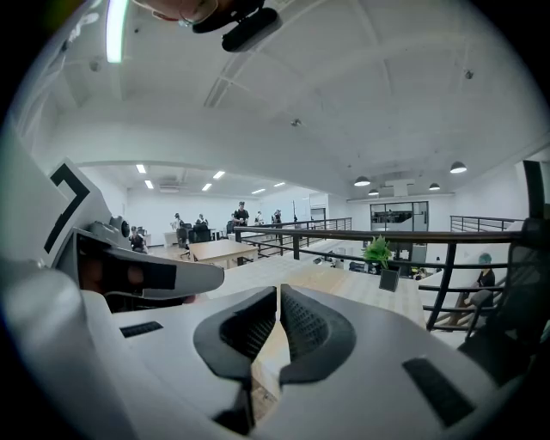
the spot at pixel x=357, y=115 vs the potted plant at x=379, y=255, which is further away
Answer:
The spot at pixel x=357, y=115.
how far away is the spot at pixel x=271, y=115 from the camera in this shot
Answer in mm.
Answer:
2381 millimetres.
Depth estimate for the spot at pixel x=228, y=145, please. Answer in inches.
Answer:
86.9 inches.
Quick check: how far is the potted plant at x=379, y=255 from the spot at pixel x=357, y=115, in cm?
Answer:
321.4 centimetres.
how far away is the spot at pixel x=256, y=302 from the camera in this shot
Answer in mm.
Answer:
78 millimetres.
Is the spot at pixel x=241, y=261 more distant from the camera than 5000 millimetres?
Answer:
No.
